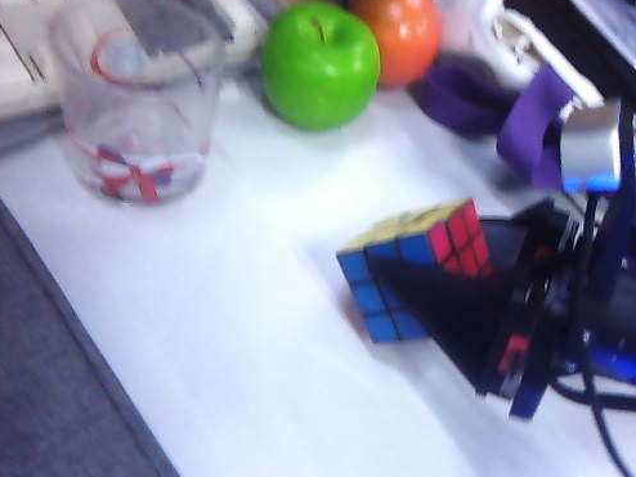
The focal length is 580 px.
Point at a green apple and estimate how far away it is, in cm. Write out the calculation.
Position in the image: (321, 53)
Edge pixels: (320, 3), (320, 129)
Size in pixels = 129 - 3 = 126 px
Actual size ≈ 7.9 cm
Depth = focal length * actual size / size in pixels = 580 * 7.9 / 126 = 36.4 cm
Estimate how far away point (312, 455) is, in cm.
28.7
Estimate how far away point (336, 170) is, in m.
0.40
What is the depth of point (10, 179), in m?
0.32
